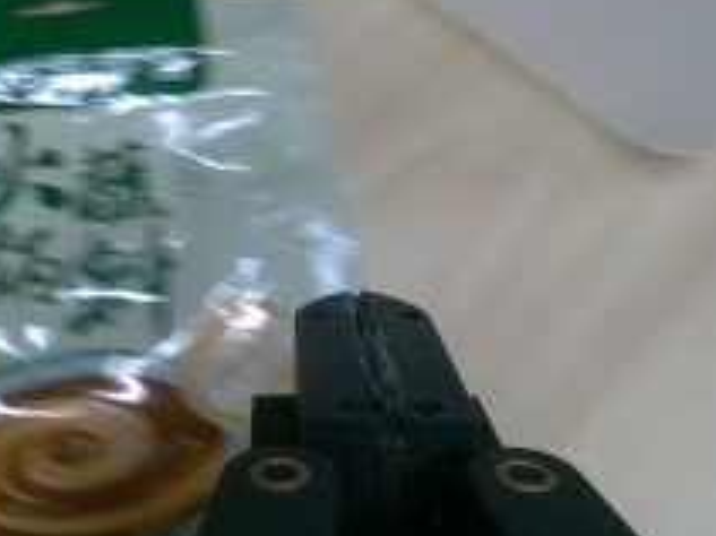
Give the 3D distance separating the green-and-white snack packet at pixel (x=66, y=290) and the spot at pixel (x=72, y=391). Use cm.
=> 2.3 centimeters
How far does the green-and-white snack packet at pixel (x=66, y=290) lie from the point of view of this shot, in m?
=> 0.153 meters
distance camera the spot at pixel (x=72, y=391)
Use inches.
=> 5.6 inches
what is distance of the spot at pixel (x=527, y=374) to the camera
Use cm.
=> 16.5 centimeters
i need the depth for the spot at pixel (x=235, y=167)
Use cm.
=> 17.8 centimeters
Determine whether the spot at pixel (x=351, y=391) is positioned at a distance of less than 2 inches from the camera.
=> No
